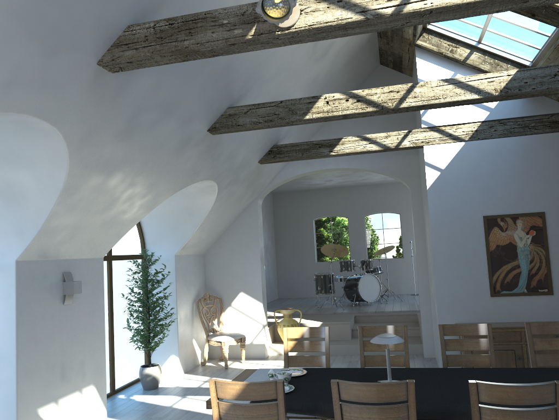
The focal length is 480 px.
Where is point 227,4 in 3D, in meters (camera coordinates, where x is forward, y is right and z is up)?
(3.89, -0.42, 1.65)

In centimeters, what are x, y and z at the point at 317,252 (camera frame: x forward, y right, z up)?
(1339, 105, -119)

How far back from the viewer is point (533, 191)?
6218mm

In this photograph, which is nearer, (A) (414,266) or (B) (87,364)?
(B) (87,364)

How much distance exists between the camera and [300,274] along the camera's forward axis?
43.8 ft

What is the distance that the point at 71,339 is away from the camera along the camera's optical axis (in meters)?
4.96

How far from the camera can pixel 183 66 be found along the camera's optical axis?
13.3ft

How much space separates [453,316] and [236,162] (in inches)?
138

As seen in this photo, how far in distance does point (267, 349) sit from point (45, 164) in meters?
5.49

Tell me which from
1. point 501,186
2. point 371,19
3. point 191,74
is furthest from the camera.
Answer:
point 501,186

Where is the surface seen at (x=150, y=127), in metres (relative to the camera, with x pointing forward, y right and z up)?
(4.35, -1.16, 0.74)

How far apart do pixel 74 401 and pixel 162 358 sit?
245 cm

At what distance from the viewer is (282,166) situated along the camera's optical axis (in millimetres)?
8201

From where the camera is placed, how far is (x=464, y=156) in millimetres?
6444

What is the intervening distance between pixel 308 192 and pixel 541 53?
8160 mm

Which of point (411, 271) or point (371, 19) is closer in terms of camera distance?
point (371, 19)

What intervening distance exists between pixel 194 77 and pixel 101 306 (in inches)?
113

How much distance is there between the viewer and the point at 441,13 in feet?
9.39

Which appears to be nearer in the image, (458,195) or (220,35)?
(220,35)

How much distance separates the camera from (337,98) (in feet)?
16.1

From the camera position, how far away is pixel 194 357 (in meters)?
7.83

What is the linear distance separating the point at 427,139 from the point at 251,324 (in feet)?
13.7

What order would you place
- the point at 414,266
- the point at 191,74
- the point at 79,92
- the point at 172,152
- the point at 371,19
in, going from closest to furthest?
the point at 371,19 < the point at 79,92 < the point at 191,74 < the point at 172,152 < the point at 414,266
